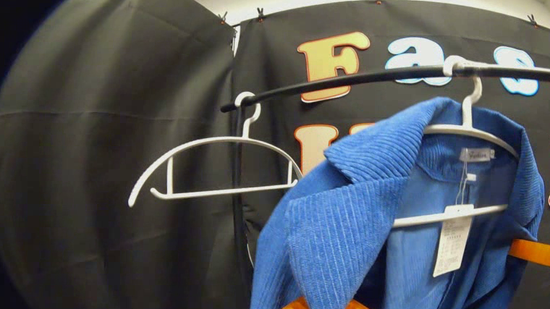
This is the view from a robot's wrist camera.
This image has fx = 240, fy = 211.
Q: What distance is the spot at (265, 291) from the camera at?
A: 5.4 inches.
Q: How far is the blue jacket near (336, 226) away from the spot at (196, 61)?
A: 37.5 inches.
Q: Please tell me the depth of the blue jacket near (336, 226) as seen from the camera.
A: 4.6 inches.
